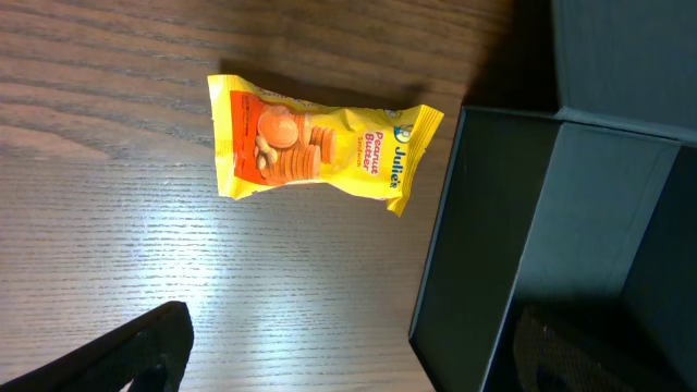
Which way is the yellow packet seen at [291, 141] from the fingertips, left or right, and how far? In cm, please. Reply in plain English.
It comes to 2.9 cm left.

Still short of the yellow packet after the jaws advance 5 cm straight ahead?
Yep

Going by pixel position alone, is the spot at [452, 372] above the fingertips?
Nope.

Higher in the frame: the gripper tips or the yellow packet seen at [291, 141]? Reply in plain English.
In the frame, the yellow packet seen at [291, 141] appears higher than the gripper tips.

